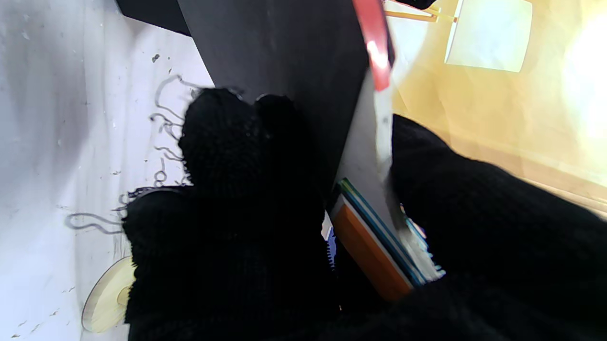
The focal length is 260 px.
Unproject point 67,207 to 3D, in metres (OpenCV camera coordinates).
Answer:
(-0.205, 0.032, 0.224)

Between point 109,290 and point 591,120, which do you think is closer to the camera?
point 109,290

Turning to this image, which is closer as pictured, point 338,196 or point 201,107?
point 201,107

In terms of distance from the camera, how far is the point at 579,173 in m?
0.53

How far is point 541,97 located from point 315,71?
27.38 inches

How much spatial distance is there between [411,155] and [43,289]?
0.32m

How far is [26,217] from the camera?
0.628 feet

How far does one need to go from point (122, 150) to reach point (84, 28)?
4.59 inches

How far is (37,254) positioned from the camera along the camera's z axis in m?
0.21

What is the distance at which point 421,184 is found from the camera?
0.07 metres

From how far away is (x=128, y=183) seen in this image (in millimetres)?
291

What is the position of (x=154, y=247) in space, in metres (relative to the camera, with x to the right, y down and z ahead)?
(-0.044, 0.022, 0.076)

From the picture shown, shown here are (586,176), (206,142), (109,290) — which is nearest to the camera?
(206,142)

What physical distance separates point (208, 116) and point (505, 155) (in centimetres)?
65.2

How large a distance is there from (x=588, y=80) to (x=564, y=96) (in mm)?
56

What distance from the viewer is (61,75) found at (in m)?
0.19

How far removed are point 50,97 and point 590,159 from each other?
2.750 ft

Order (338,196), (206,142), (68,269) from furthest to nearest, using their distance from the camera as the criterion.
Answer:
(68,269) → (338,196) → (206,142)

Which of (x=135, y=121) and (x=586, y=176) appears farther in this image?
(x=586, y=176)

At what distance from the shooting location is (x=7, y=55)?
5.96 inches

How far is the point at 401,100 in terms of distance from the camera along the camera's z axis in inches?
22.89

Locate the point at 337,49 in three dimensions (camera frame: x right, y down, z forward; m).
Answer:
(0.009, -0.033, 0.071)

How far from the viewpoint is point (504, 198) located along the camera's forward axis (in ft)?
0.20
